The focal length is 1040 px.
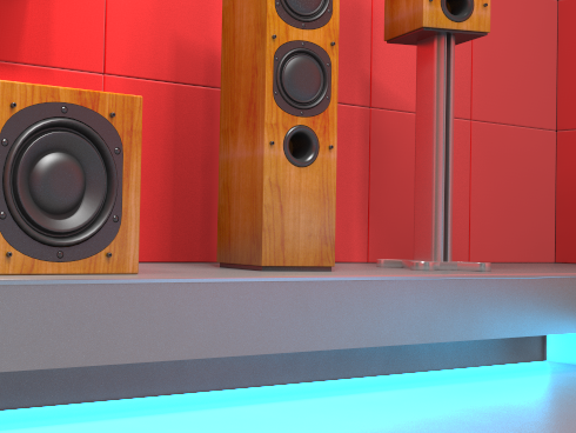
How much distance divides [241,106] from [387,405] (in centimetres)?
83

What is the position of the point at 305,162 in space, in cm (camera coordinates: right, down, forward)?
(4, -13, 248)

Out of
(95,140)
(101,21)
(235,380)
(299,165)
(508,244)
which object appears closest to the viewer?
(95,140)

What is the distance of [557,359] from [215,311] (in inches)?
52.5

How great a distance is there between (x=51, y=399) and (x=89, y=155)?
475 mm

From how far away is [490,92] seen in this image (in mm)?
3792

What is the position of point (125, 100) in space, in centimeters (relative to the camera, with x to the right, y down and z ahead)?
(-32, -23, 206)

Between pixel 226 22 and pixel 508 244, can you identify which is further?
pixel 508 244

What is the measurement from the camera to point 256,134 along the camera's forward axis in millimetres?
2462

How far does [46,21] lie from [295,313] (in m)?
1.06

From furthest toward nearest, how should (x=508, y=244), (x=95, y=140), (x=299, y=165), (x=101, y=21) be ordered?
(x=508, y=244) → (x=101, y=21) → (x=299, y=165) → (x=95, y=140)

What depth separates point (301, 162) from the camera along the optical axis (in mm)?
2479

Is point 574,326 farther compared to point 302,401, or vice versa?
point 574,326

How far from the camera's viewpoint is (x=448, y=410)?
2089 mm

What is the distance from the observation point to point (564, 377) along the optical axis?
2651mm

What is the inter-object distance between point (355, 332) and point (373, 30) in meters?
1.45

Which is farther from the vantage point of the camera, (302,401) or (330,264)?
(330,264)

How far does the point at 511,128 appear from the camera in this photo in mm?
3870

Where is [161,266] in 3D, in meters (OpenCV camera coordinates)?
(-0.31, 0.12, 2.58)

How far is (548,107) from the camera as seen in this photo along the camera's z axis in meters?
4.01

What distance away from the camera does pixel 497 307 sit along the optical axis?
2.54 metres

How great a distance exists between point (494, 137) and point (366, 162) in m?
0.66

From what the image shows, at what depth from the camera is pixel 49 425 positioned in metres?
1.77
